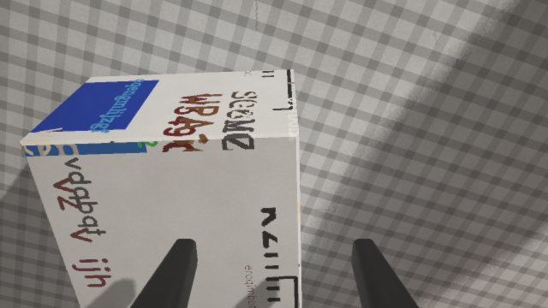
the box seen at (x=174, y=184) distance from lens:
12 cm
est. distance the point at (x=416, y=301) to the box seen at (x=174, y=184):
15 cm
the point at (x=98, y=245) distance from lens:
13 cm
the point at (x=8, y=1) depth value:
15 cm
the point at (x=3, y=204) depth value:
19 cm
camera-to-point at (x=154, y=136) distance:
11 cm
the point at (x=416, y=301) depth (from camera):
21 cm
